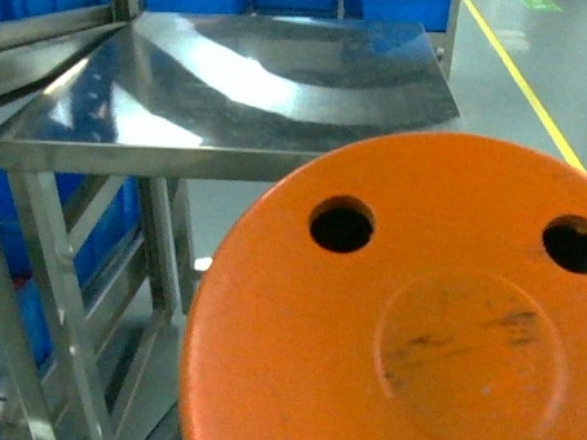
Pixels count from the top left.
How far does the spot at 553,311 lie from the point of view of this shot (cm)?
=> ~7.2 cm
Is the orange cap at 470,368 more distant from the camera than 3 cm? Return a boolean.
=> true
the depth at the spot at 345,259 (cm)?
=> ~7.8 cm
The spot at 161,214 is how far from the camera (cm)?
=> ~138.1 cm
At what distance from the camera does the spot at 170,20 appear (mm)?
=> ~1159 mm
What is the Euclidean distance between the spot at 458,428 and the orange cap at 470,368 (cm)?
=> ~0.7 cm
